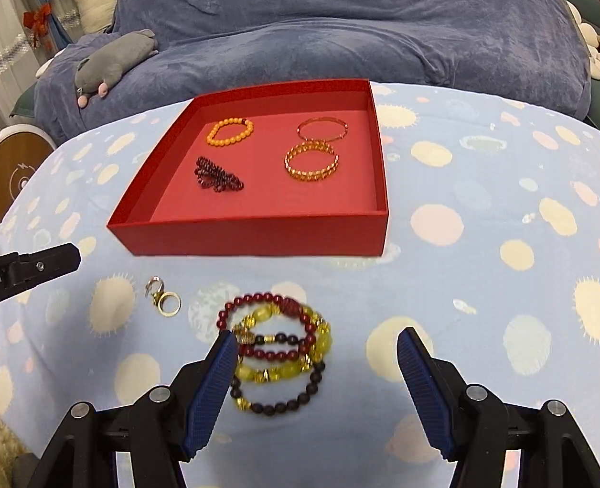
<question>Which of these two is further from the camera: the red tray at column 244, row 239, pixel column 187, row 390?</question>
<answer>the red tray at column 244, row 239</answer>
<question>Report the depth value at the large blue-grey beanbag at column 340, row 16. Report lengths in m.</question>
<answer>approx. 0.902 m</answer>
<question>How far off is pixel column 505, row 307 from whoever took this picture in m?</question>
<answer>approx. 0.181 m</answer>
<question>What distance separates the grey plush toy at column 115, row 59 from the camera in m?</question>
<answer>approx. 0.845 m</answer>
